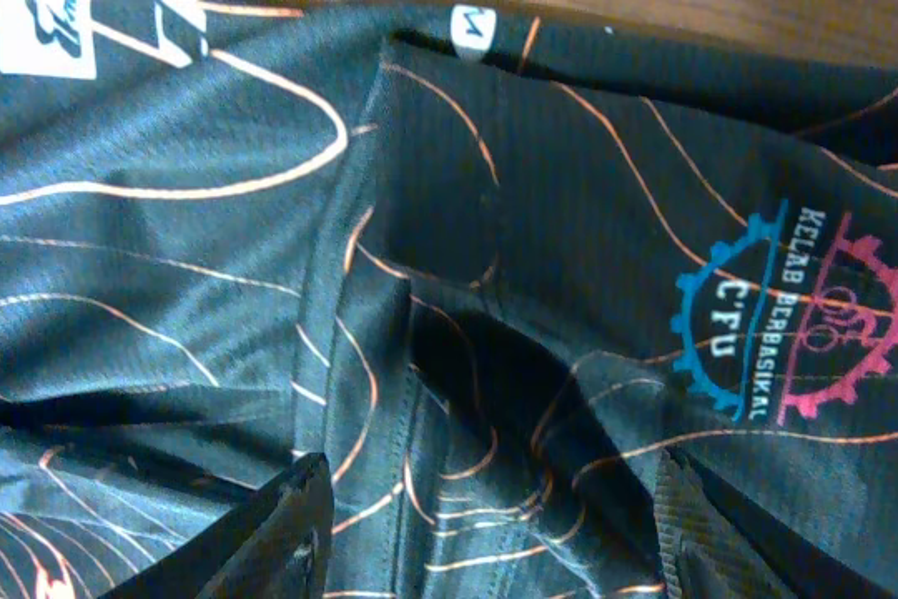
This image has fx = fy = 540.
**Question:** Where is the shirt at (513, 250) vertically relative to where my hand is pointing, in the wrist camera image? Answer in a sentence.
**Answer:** Offset is 34mm up.

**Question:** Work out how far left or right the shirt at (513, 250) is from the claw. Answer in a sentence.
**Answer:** That's 4mm to the right.

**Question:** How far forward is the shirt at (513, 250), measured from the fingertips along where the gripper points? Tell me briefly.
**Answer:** Still 32mm.

